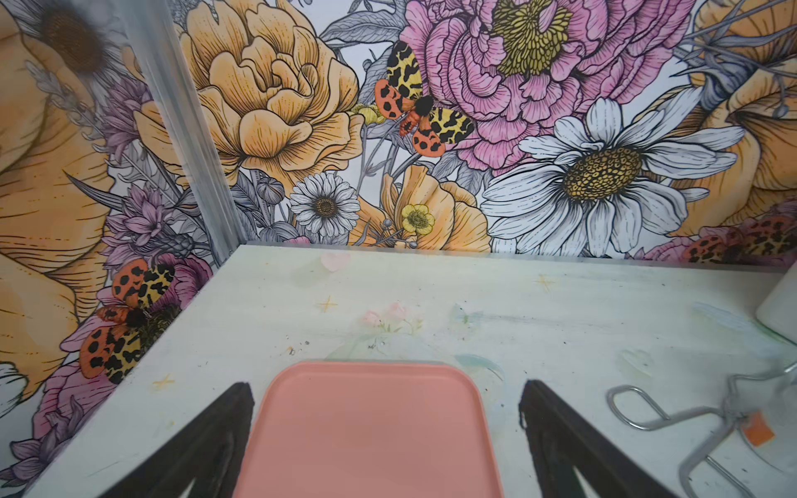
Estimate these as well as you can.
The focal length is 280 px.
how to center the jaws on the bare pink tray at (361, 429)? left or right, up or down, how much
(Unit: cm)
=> Before approaching the bare pink tray, the arm must first move 2.9 cm left and 19.5 cm down.
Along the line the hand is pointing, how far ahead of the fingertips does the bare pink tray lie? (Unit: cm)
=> In the pointing direction, the distance still to close between the jaws and the bare pink tray is 10.7 cm.
